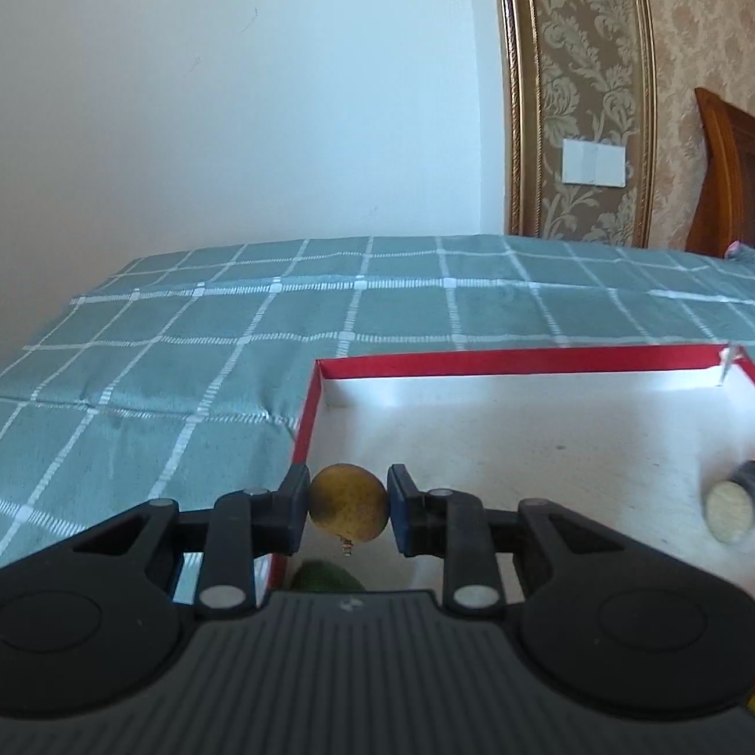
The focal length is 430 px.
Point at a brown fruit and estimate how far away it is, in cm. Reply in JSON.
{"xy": [347, 496], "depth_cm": 13.3}
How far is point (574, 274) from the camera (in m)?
0.433
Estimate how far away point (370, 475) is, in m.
0.141
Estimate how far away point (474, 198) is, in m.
0.779
